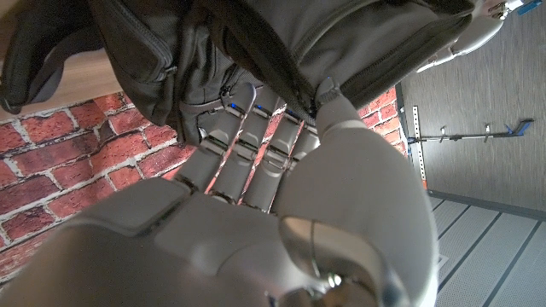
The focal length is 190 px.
closer to camera (the surface at <72, 120> vs the surface at <434, 173>) ... The surface at <72, 120>
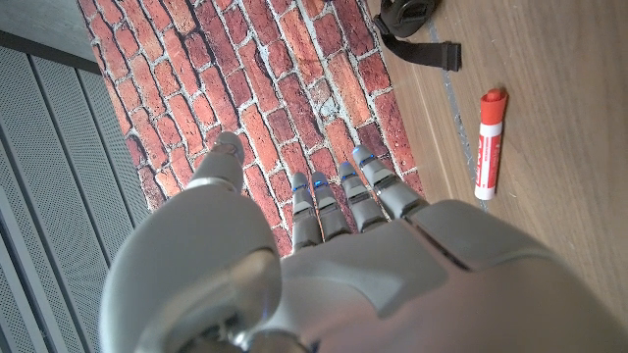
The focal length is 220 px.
closer to camera (the backpack strap located at <423, 52> vs the pen located at <490, 144>) ... The pen
